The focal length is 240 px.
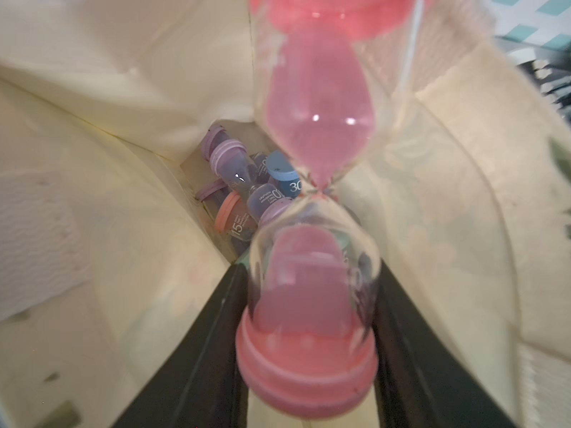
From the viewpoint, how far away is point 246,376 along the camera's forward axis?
72mm

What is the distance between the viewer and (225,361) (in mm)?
69

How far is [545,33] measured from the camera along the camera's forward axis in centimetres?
30.2

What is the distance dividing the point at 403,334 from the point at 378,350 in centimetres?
1.5

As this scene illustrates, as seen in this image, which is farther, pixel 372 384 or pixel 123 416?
pixel 372 384

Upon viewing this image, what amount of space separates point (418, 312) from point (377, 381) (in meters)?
0.023

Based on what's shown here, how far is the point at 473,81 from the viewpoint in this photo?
0.097m

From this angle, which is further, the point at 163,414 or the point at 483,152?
the point at 483,152

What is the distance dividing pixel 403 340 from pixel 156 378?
0.197 ft

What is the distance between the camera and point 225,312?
2.77 inches

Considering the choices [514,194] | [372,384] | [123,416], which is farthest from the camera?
[514,194]

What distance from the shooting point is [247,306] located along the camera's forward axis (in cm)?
8.1

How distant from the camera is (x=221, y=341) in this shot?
0.220 feet

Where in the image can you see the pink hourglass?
(313, 222)

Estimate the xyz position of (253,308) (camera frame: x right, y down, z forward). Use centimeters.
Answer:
(-1.0, 2.8, 7.8)

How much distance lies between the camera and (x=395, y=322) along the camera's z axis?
0.221 ft

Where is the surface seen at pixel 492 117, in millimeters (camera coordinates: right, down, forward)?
(85, -37, 100)

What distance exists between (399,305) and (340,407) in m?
0.032
